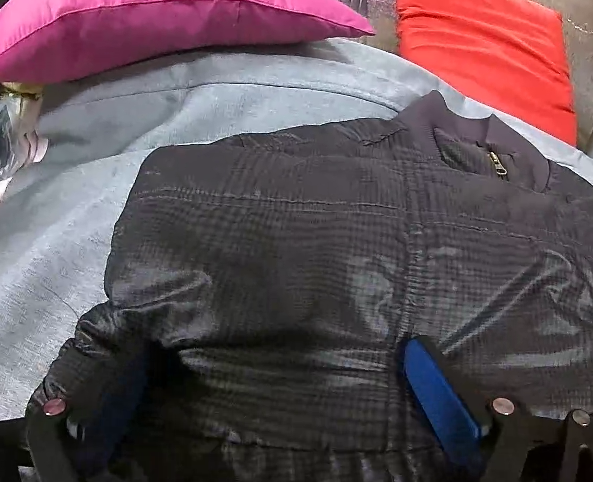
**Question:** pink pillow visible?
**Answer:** Yes

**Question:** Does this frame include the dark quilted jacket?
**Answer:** Yes

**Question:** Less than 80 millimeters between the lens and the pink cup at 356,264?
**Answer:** I'd need a view that shows the pink cup, and this one doesn't.

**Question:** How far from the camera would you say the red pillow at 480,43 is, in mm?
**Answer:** Approx. 436 millimeters

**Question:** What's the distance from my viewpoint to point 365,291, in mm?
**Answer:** Approx. 115 millimeters

